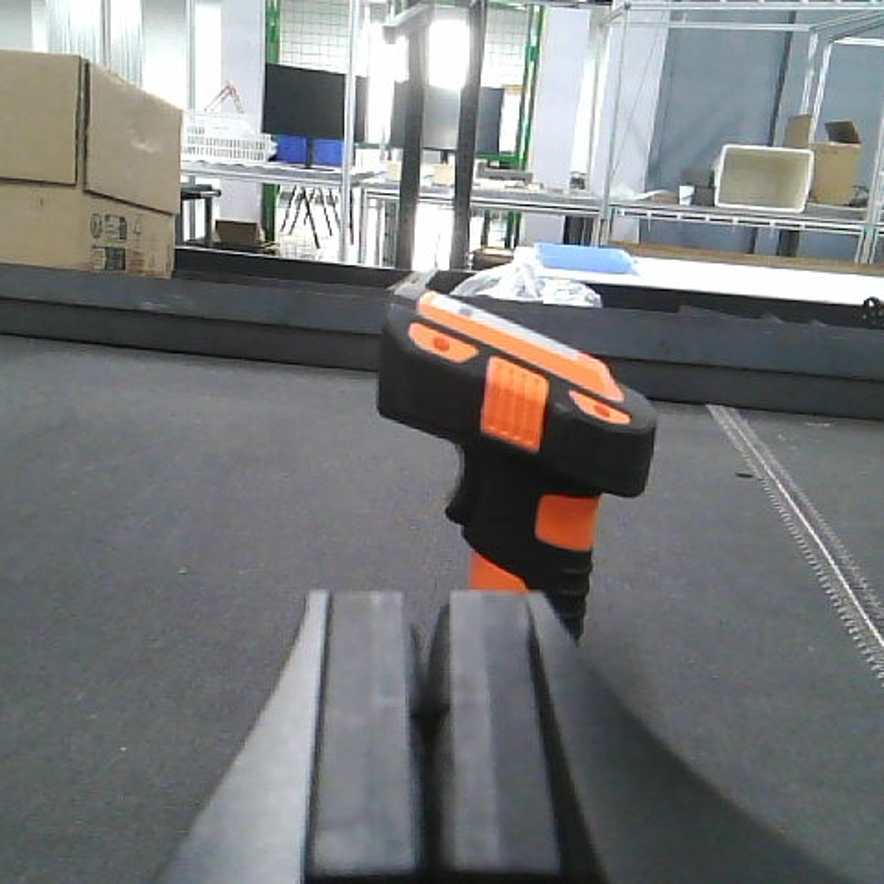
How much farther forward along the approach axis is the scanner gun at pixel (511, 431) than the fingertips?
Approximately 7.2 in
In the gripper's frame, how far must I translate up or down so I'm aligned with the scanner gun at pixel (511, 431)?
Down by 1.8 in
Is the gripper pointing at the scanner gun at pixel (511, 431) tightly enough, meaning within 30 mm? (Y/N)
N
